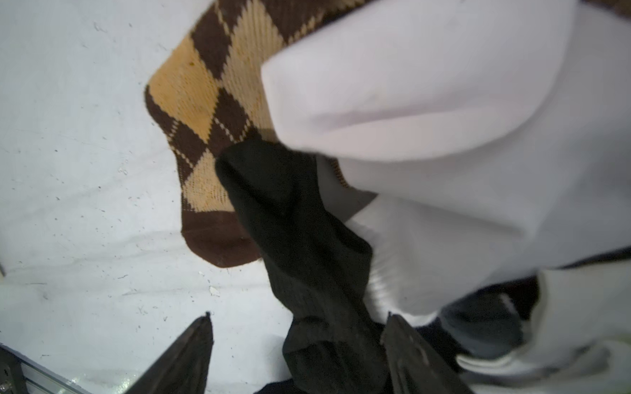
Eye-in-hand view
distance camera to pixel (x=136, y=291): 18.9 cm
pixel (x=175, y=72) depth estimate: 9.0 cm
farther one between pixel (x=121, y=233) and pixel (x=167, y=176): Pixel (x=121, y=233)
